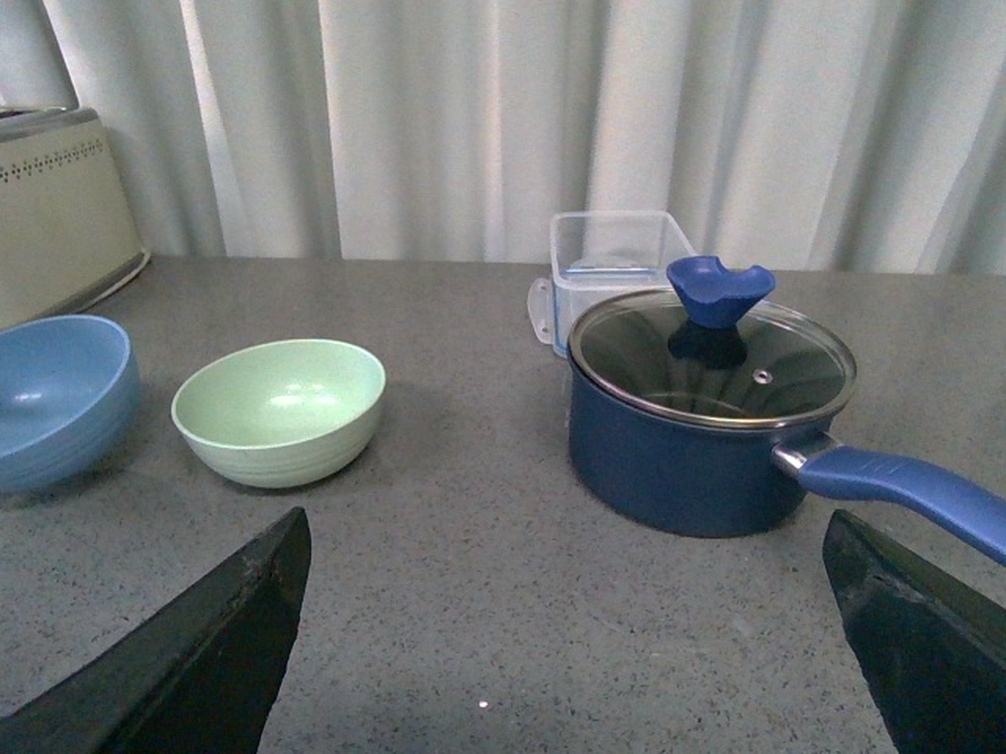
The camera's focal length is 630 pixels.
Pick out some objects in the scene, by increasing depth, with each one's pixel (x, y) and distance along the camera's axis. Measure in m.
- blue cooking pot: [756, 426], 0.312 m
- blue bowl: [69, 385], 0.452 m
- light green bowl: [277, 413], 0.459 m
- beige toaster: [69, 237], 0.624 m
- white curtain: [780, 134], 0.666 m
- clear plastic container: [596, 256], 0.731 m

